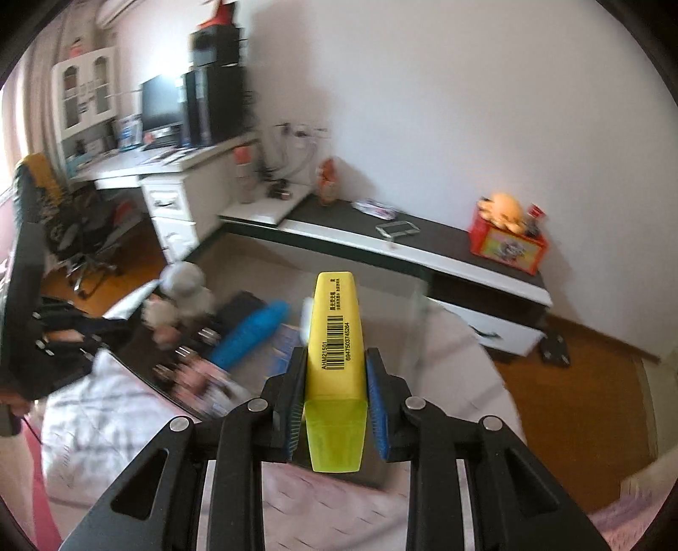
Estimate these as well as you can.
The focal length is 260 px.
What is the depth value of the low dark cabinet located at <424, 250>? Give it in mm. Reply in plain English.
Somewhere near 964 mm.
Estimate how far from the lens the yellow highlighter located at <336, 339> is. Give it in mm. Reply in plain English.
123 mm, roughly.
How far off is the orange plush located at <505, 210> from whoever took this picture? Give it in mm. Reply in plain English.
I'd estimate 822 mm.
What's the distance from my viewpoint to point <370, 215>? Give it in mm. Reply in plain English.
Roughly 1126 mm.
